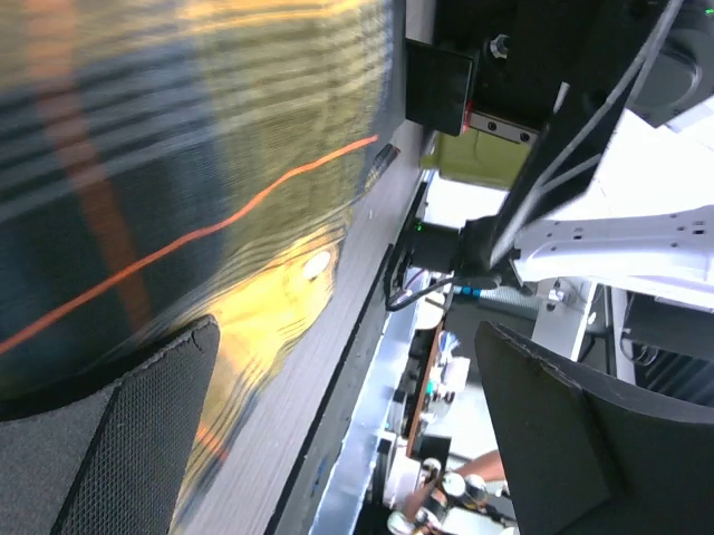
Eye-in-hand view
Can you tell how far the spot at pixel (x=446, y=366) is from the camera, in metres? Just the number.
3.355

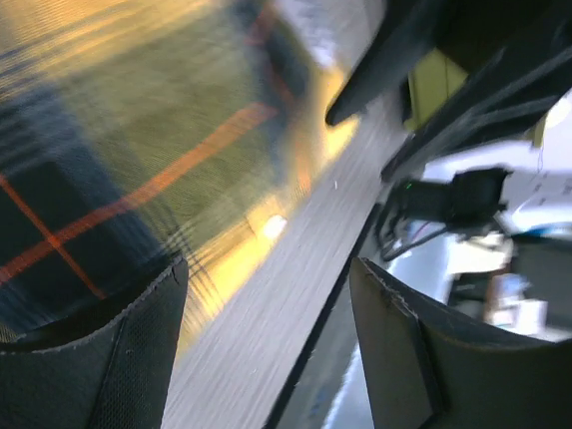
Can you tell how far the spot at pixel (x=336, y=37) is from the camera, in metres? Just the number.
0.358

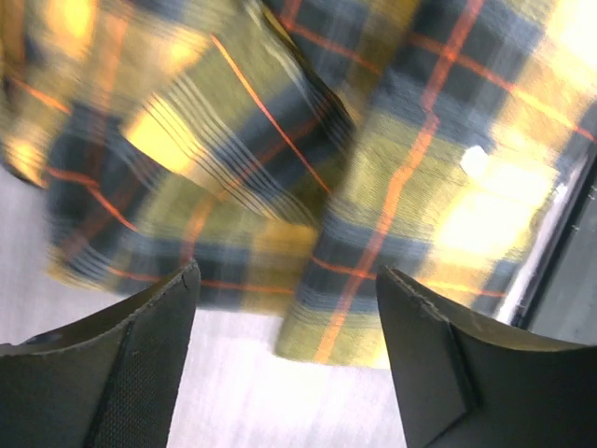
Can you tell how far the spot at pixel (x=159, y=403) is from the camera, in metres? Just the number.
0.102

